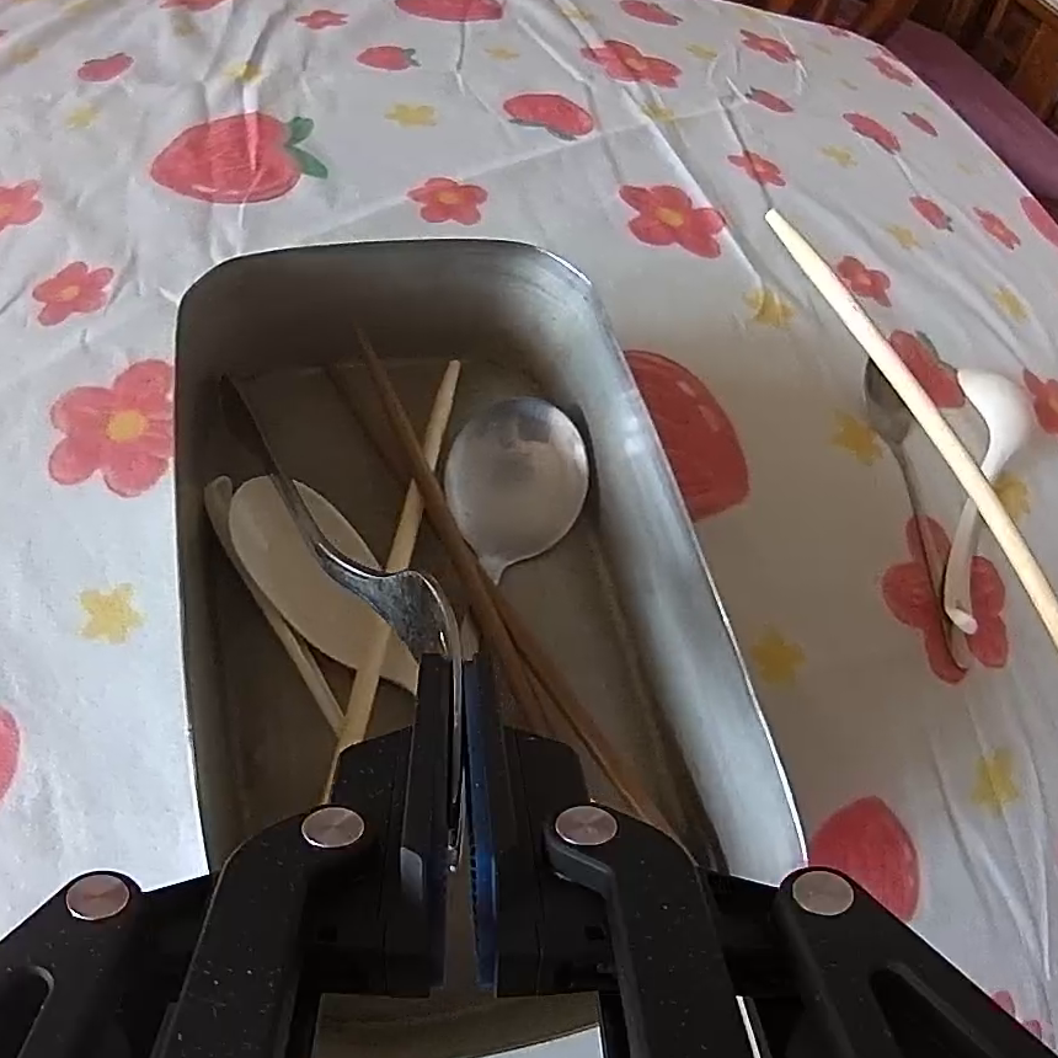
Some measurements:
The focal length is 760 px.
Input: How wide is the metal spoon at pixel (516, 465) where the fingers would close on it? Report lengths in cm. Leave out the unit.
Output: 4.5
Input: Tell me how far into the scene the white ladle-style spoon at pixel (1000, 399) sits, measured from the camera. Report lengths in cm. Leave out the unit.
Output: 27.8
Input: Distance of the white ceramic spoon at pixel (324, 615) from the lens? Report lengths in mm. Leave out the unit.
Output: 196
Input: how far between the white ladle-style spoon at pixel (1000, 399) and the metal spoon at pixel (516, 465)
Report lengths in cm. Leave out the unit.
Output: 23.9
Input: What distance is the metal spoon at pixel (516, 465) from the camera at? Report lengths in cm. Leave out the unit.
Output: 22.2
